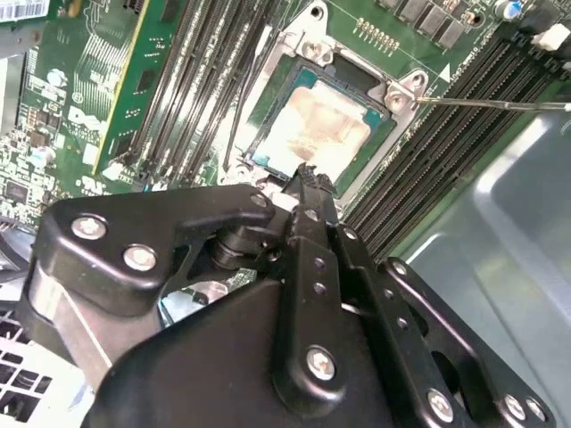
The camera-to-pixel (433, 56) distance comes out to 15.9 centimetres.
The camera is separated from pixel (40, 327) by 7.4 centimetres.
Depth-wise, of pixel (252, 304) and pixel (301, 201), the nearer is pixel (252, 304).
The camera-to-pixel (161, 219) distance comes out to 8.3 centimetres.
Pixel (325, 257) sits 9.6 centimetres from the camera.
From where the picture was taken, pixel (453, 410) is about 6.7 centimetres away.
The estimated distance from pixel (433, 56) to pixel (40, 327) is 17.4 centimetres.
